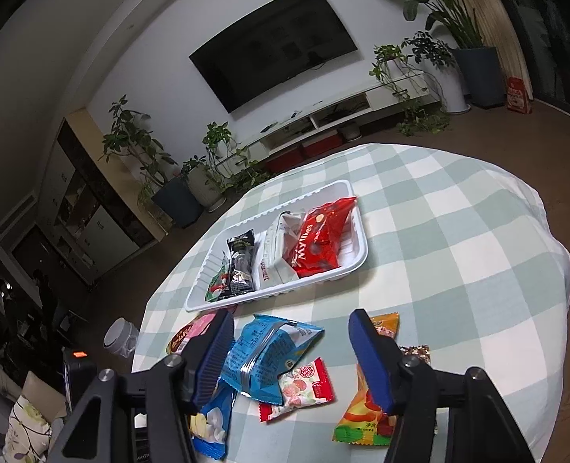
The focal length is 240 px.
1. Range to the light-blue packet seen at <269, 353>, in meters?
Looks like 0.191 meters.
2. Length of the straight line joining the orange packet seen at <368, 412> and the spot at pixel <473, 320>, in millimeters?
About 115 millimeters apart.
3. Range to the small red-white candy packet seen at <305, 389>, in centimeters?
Looks like 17.5 centimeters.
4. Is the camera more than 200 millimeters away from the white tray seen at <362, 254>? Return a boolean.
True
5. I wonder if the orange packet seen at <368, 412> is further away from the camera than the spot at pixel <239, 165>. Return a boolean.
False
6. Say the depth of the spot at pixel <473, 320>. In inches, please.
Approximately 5.7 inches.
